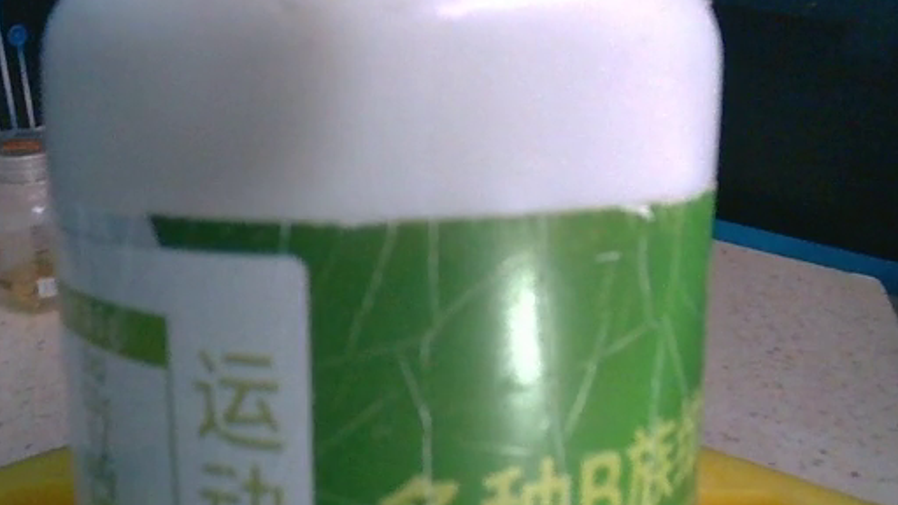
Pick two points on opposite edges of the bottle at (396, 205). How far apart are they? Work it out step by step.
True size ≈ 4.9 cm
Opposite edges: (57, 205), (711, 205)
Size in pixels = 711 − 57 = 654 px
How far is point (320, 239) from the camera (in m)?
0.043
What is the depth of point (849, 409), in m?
0.362
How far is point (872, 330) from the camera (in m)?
0.432
